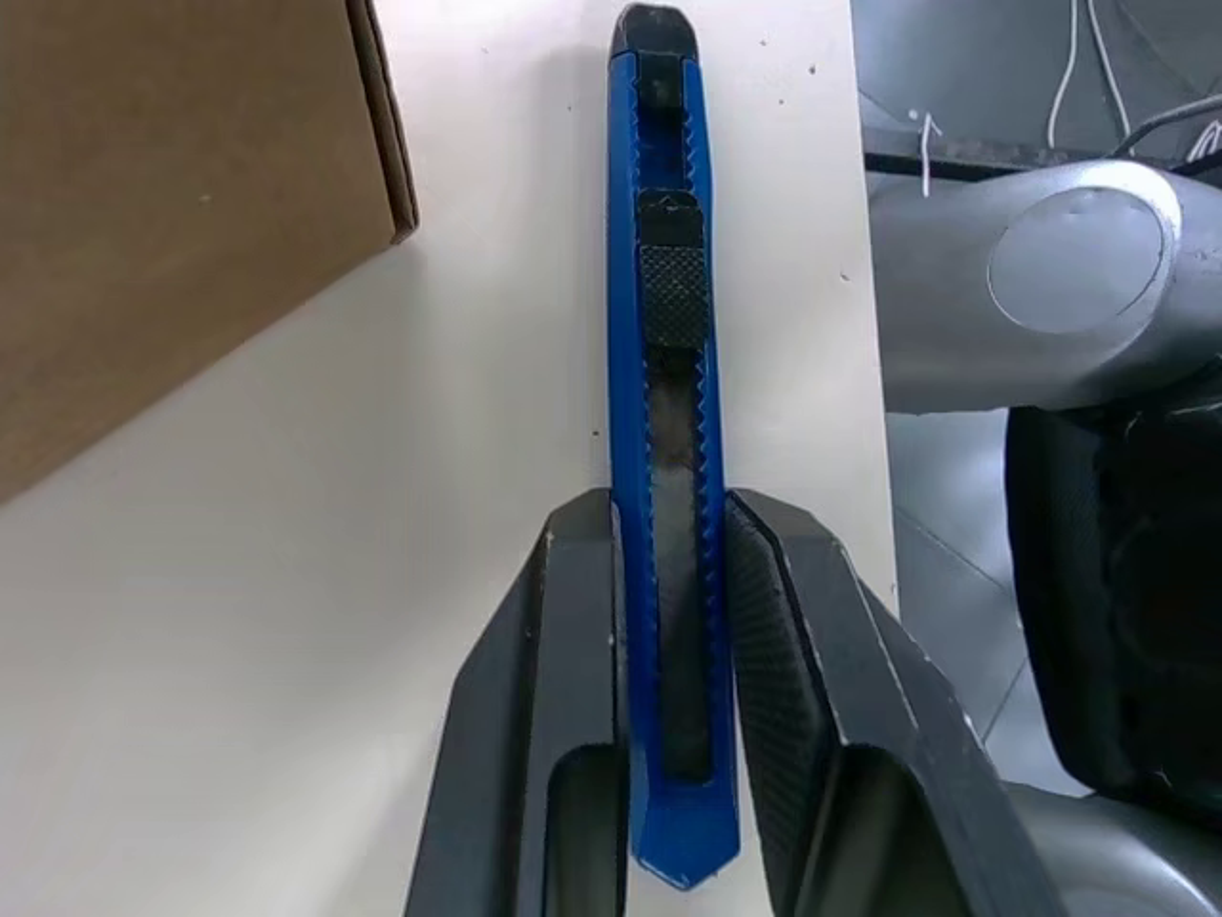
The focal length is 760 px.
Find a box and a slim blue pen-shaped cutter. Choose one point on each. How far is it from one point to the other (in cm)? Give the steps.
Box: pixel (205, 157), depth ≈ 7.5 cm
Slim blue pen-shaped cutter: pixel (669, 486), depth ≈ 9.7 cm
Difference in the image plane ≈ 5.9 cm
Depth difference = 9.7 - 7.5 = 2.2 cm
Straight-line distance = √(difference in the image plane² + depth difference²) = √(5.9² + 2.2²) = 6.3 cm
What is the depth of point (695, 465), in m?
0.10
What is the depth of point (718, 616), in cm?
9.2
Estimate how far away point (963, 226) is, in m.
0.30
